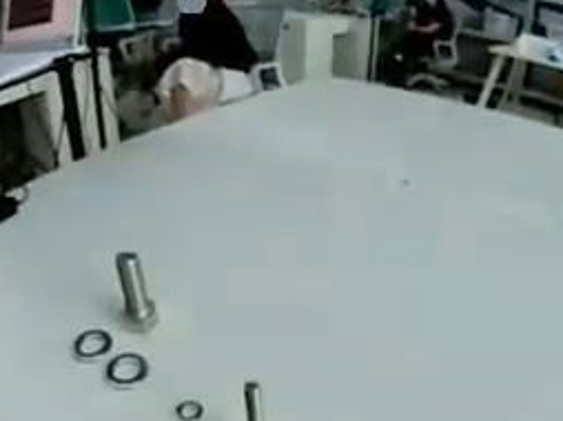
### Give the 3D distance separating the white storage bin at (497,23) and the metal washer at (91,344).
In the real scene, the white storage bin at (497,23) and the metal washer at (91,344) are separated by 521.9 centimetres, point to point.

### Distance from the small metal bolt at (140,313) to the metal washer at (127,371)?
A string stretched from the metal washer at (127,371) to the small metal bolt at (140,313) would measure 5.4 centimetres.

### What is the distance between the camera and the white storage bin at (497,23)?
The z-distance from the camera to the white storage bin at (497,23) is 417.9 centimetres.

